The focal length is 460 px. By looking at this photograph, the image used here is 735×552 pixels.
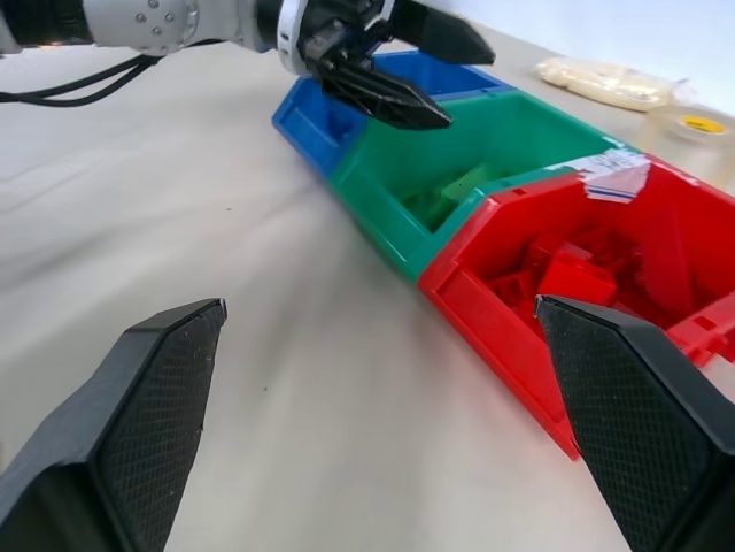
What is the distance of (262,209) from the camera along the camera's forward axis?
35.0 cm

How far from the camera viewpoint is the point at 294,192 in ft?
1.217

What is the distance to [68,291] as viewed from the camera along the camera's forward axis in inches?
10.94

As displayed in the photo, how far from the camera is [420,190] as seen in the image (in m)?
0.363

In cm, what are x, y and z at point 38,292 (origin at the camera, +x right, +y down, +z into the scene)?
(-19.7, 1.1, 27.5)

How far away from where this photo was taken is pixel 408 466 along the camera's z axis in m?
0.206

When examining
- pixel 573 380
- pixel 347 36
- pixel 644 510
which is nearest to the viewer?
pixel 644 510

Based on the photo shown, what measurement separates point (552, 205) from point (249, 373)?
19.2 centimetres

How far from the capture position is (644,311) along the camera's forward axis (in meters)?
0.255

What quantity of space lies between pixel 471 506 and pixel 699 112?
488 millimetres

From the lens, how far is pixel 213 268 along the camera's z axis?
0.299m

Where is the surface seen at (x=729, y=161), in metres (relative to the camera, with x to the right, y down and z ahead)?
(0.339, -0.103, 0.411)

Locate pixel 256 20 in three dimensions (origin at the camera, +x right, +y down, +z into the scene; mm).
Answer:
(-62, -153, 271)

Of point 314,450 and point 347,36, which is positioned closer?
point 314,450

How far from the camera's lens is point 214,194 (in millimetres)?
364

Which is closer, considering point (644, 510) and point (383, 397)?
point (644, 510)

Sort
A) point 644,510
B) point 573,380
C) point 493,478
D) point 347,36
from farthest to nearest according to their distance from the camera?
1. point 347,36
2. point 493,478
3. point 573,380
4. point 644,510

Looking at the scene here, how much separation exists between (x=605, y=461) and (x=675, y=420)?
0.019 metres

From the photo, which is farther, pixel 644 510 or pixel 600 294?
pixel 600 294

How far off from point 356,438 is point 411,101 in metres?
0.175

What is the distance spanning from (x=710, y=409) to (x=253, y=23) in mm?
294

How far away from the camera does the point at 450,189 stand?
35.2cm

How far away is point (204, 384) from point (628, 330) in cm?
7.6
